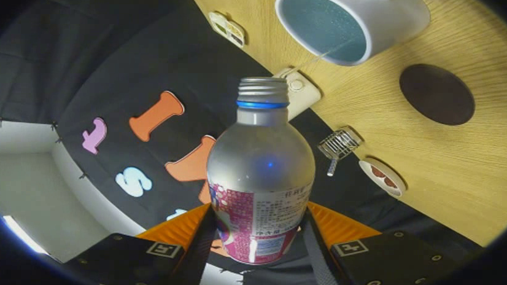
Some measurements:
Operator: Not the length, the width: how wide is the silver bottle in metres? Roughly is fine. Digits only.
Robot: 0.06
